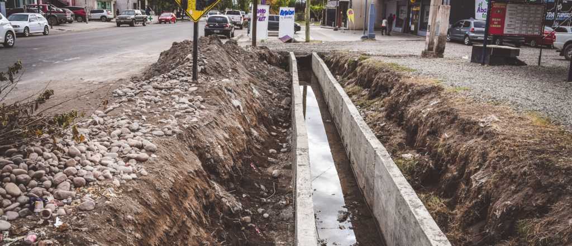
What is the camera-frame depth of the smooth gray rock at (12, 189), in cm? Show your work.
Edges: (5, 189), (20, 189)
True size parallel to the image plane ~ 12.5 cm
Apparent size = 20 - 5 = 15 px
Focal length ~ 450 px
Distance = focal length * true size / apparent size = 450 * 12.5 / 15 = 375.0 cm
